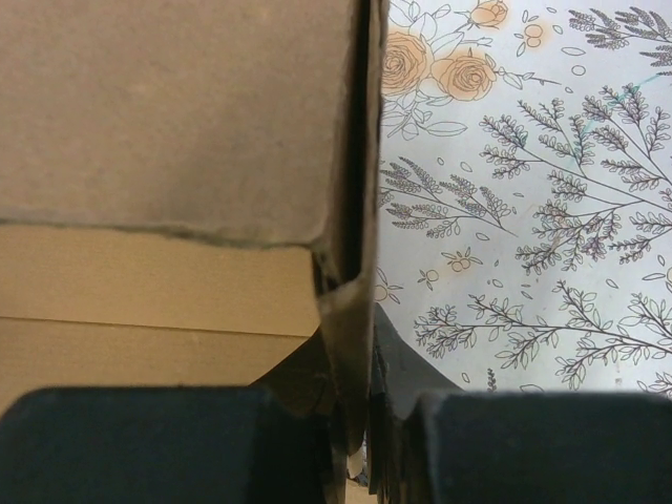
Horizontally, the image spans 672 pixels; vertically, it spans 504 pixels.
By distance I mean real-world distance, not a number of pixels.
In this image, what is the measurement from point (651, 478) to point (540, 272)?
194mm

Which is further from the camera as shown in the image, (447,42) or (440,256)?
(447,42)

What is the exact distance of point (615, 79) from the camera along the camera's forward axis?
0.711ft

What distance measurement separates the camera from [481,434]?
3.1 cm

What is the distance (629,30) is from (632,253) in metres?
0.115

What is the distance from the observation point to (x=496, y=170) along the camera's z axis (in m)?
0.223

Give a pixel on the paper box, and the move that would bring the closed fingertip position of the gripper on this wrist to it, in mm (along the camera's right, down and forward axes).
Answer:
(121,105), offset (-37, -40, -84)

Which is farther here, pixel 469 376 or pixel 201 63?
pixel 469 376

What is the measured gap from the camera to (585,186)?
0.689 ft

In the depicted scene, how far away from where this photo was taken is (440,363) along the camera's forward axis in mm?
211

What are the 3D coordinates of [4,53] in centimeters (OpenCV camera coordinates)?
(-4.8, -2.9, 6.9)

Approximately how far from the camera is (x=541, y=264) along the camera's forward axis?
208 millimetres

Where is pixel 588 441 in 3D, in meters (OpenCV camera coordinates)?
(0.017, 0.013, 0.030)

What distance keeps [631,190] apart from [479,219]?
0.071 meters

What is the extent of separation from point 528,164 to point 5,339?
0.856ft

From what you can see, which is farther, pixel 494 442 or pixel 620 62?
pixel 620 62

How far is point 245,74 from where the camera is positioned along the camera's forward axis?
6.6cm

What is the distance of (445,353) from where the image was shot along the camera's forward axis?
211 mm
